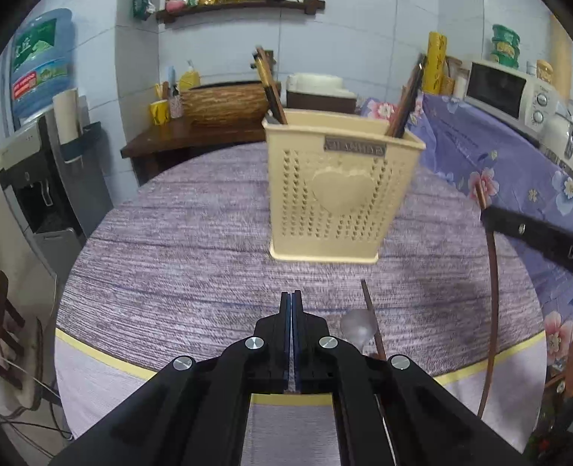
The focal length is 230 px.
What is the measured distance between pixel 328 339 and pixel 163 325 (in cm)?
18.7

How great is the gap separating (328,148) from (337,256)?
0.432 feet

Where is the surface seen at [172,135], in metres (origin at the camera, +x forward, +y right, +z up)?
(0.665, -0.388, 0.334)

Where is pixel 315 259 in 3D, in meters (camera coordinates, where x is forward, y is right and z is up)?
(0.263, 0.033, -0.031)

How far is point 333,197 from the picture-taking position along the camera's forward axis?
204mm

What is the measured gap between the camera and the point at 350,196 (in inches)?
7.95

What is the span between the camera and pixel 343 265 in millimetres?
261

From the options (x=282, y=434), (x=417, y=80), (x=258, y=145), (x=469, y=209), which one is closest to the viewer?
(x=282, y=434)

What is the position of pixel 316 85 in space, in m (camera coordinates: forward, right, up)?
(0.568, 0.084, 0.430)

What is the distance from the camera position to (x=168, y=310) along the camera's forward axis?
20.6 centimetres

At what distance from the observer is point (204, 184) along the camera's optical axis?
39.1cm

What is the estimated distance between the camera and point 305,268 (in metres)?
0.257

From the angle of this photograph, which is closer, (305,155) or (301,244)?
(305,155)

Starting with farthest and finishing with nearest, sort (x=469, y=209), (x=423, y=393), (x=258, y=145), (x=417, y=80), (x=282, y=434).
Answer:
(x=258, y=145) > (x=469, y=209) > (x=417, y=80) > (x=282, y=434) > (x=423, y=393)

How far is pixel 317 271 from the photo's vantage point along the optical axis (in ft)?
0.834

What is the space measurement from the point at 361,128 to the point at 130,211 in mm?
371

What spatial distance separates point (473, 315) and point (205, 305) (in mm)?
313

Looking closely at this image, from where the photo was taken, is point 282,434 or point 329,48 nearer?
point 282,434

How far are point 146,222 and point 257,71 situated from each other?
94.7cm

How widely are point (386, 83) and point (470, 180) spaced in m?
0.712

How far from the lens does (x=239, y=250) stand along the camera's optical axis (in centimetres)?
27.4

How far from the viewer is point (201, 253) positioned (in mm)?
268

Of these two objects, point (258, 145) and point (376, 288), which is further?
point (258, 145)
